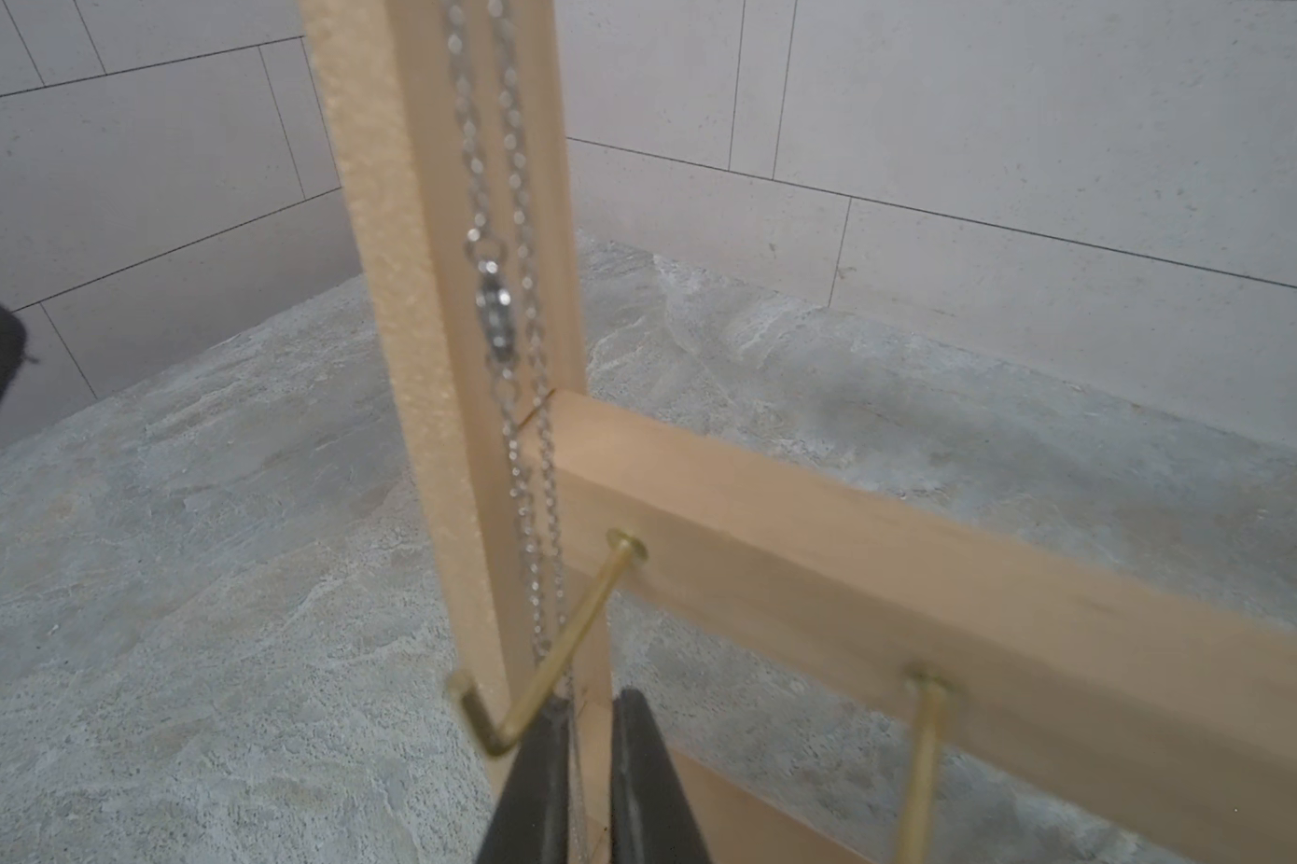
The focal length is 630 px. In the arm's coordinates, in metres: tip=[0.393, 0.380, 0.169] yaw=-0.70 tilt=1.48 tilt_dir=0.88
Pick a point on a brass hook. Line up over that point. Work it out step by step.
Brass hook: pixel (498, 737)
Spot straight below the gripper: (590, 719)
Offset right in the picture ≈ -0.010 m
Offset up in the picture ≈ -0.011 m
Picture right, in the arm's axes = (cos(yaw), sin(yaw)) = (cos(-0.70), sin(-0.70)) = (0.765, -0.644)
Picture up, in the arm's axes = (-sin(yaw), cos(yaw)) = (0.644, 0.765)
Move = offset right × picture right + offset up × picture up = -0.010 × (0.765, -0.644) + (-0.011) × (0.644, 0.765) = (-0.015, -0.002) m
Target = tip + move = (0.393, 0.380) + (-0.015, -0.002) = (0.378, 0.378) m
Length of the move = √((-0.015)² + (-0.002)²) = 0.015 m
Already lined up (within 0.02 m)? 0.015 < 0.02, so yes
